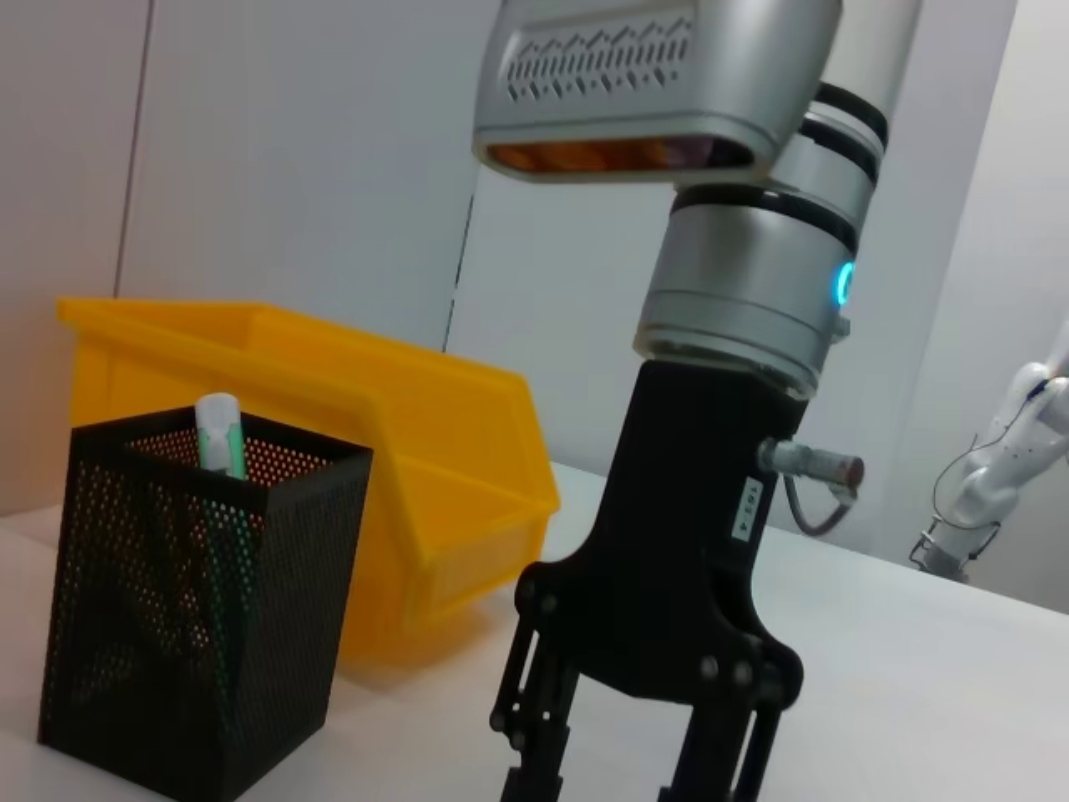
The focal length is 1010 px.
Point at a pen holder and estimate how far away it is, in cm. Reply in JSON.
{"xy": [202, 583], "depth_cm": 31.0}
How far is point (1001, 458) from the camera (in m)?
1.764
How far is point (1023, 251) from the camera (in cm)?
230.7
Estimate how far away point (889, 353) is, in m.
0.806
